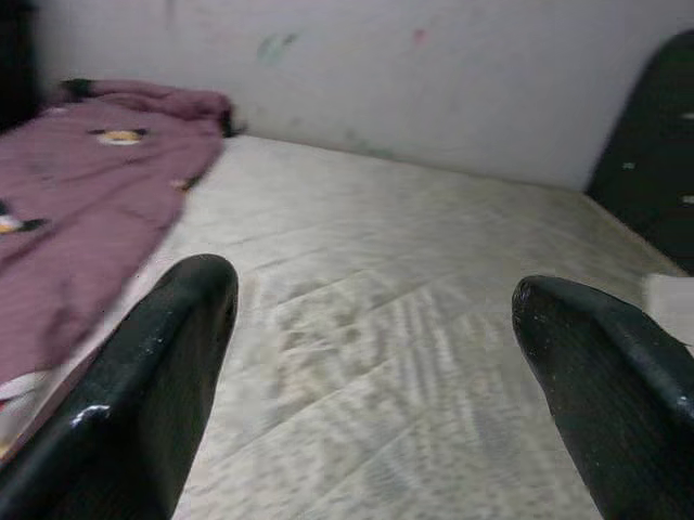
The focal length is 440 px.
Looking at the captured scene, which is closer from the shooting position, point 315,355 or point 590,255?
point 315,355

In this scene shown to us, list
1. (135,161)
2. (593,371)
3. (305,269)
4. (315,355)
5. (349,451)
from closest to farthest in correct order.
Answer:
(593,371) < (349,451) < (315,355) < (305,269) < (135,161)

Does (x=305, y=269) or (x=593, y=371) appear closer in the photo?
(x=593, y=371)

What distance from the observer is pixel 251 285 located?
0.730 metres

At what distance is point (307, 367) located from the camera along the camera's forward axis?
597 millimetres

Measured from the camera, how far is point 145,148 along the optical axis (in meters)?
1.050

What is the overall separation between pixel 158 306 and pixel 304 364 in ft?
1.790

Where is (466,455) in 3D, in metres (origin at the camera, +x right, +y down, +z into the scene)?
(0.141, 0.234, 0.522)

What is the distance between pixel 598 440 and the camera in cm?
7.1

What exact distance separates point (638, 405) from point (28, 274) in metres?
0.731

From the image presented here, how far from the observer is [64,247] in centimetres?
67.9

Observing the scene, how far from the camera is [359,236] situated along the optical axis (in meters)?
0.935

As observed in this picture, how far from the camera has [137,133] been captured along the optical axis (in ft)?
3.643

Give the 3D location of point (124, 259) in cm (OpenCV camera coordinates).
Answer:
(-35.6, 0.0, 69.7)

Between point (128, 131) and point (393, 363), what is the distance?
91.8 centimetres

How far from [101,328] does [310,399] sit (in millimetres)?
301

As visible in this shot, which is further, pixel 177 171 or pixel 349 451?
pixel 177 171

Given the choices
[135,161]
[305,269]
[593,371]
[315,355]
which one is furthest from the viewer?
[135,161]

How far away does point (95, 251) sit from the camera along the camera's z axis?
0.686 metres

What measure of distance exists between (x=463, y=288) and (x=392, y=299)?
0.531ft

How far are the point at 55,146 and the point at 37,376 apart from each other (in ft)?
2.283

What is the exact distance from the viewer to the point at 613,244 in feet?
3.837

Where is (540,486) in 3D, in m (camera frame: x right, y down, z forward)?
(0.221, 0.262, 0.502)
